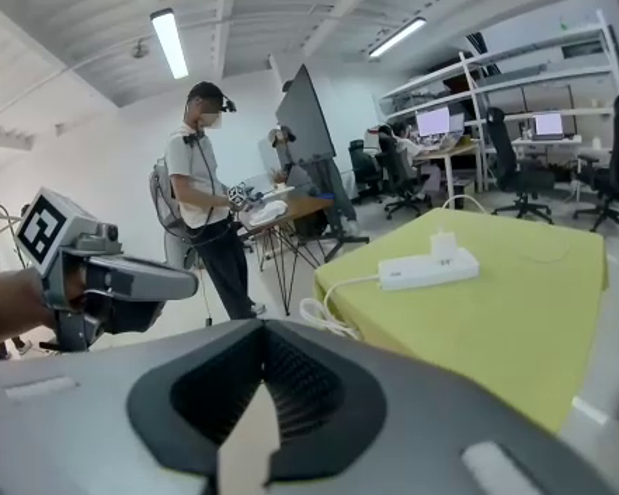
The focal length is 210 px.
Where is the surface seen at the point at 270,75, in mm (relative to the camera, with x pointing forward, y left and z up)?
(2767, 551, 2845)

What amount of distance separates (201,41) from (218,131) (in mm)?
1306

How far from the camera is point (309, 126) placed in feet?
5.567

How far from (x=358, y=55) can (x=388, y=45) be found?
1.148 m

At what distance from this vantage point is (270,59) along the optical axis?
102.35 inches

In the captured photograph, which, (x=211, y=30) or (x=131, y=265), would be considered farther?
(x=211, y=30)

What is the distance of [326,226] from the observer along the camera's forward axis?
2.851 m

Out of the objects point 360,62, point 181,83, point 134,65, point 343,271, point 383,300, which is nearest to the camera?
point 383,300

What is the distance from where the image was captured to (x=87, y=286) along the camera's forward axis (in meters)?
0.135

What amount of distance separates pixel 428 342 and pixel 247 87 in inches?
147.37

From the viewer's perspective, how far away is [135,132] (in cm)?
215.2

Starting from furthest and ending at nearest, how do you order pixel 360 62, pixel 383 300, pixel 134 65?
pixel 360 62
pixel 134 65
pixel 383 300

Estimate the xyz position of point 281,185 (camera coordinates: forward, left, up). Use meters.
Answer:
(2.403, 0.321, 0.727)

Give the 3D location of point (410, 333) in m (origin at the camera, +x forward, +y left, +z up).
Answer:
(0.364, -0.180, -0.152)

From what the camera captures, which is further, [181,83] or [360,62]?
[360,62]

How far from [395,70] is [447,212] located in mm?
4867

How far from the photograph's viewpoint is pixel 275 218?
53.82 inches

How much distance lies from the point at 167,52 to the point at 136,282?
2.391 metres

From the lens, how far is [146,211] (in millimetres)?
2514

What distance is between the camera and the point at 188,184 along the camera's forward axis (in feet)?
3.151

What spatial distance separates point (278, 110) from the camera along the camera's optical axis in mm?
2041

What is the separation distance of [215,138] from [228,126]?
26.9 cm

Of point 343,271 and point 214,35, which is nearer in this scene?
point 343,271
